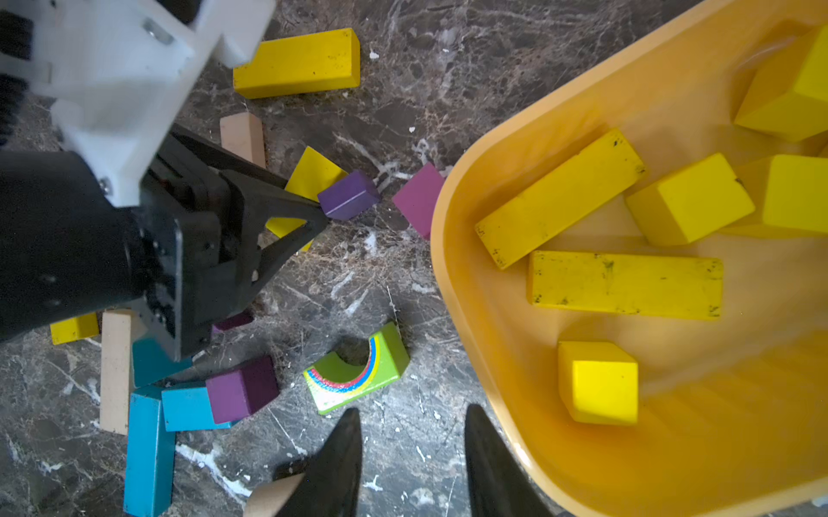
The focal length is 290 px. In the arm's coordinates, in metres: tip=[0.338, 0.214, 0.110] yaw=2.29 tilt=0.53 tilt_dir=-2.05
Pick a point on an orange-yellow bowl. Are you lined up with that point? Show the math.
Orange-yellow bowl: pixel (448, 269)
Where the gripper would land: (444, 342)
Gap right in the image ≈ 0.008 m
Gap up in the image ≈ 0.047 m
Image right, in the arm's axes = (cos(yaw), sin(yaw)) = (cos(2.29), sin(2.29)) = (-0.659, 0.752)
Image up, in the arm's axes = (-sin(yaw), cos(yaw)) = (-0.752, -0.659)
Move = gap right × image right + gap up × image up = 0.008 × (-0.659, 0.752) + 0.047 × (-0.752, -0.659) = (-0.041, -0.025) m
New position = tip + move = (0.338, 0.214) + (-0.041, -0.025) = (0.297, 0.189) m
Length of the move = √((-0.041)² + (-0.025)²) = 0.048 m
Lined up (within 0.02 m)? 0.048 ≥ 0.02, so no
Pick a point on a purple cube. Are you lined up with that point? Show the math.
Purple cube: pixel (350, 194)
Where the gripper would land: (444, 342)
Gap right in the image ≈ -0.054 m
Gap up in the image ≈ 0.087 m
Image right, in the arm's axes = (cos(yaw), sin(yaw)) = (cos(2.29), sin(2.29)) = (-0.659, 0.752)
Image up, in the arm's axes = (-sin(yaw), cos(yaw)) = (-0.752, -0.659)
Move = gap right × image right + gap up × image up = -0.054 × (-0.659, 0.752) + 0.087 × (-0.752, -0.659) = (-0.030, -0.098) m
New position = tip + move = (0.338, 0.214) + (-0.030, -0.098) = (0.308, 0.116) m
Length of the move = √((-0.030)² + (-0.098)²) = 0.102 m
Lined up (within 0.02 m)? 0.102 ≥ 0.02, so no
